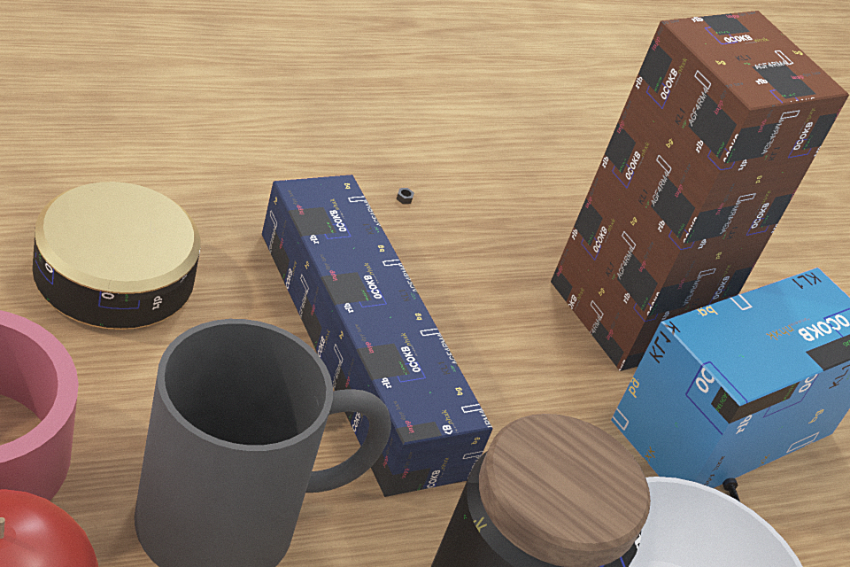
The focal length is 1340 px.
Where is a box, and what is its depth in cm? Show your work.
Pixel: (693, 176)
Endpoints: (597, 341), (773, 25)
Apparent size = √((773 − 597)² + (341 − 25)²) = 362 px
Physical size ≈ 20.2 cm
Depth = focal length × physical size / apparent size = 1340 × 20.2 / 362 = 74.8 cm
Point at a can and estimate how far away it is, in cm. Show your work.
Pixel: (115, 255)
Endpoints: (34, 248), (197, 263)
Apparent size = √((197 − 34)² + (263 − 248)²) = 164 px
Physical size ≈ 8.2 cm
Depth = focal length × physical size / apparent size = 1340 × 8.2 / 164 = 67.0 cm
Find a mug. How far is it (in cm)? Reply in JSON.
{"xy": [229, 483], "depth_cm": 55.0}
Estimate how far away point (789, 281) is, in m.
0.73
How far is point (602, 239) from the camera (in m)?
0.76
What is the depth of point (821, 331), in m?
0.71
